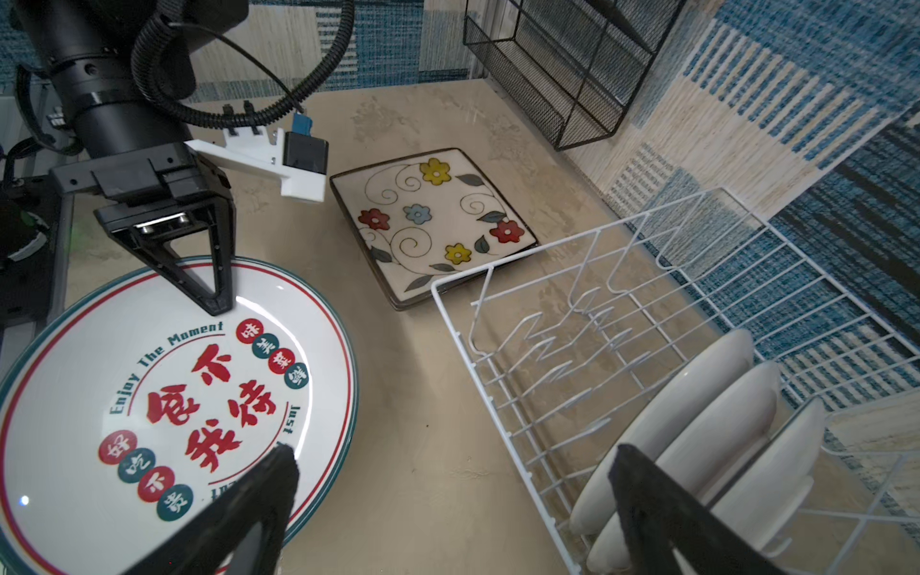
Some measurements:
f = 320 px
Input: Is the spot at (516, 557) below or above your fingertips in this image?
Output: below
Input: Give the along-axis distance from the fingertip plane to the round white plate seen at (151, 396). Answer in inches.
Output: about 3.9 inches
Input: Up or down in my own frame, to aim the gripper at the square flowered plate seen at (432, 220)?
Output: down
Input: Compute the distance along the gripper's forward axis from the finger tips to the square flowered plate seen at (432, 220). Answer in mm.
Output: about 366 millimeters
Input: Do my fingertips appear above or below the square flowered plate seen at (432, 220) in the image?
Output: below
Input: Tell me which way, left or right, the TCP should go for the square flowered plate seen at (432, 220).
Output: left
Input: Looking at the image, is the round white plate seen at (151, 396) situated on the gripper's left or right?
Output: left
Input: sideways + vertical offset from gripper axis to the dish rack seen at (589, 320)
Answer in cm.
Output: right 17.8 centimeters and down 14.7 centimeters
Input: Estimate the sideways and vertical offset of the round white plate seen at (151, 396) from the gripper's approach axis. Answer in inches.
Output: left 8.1 inches and down 2.8 inches
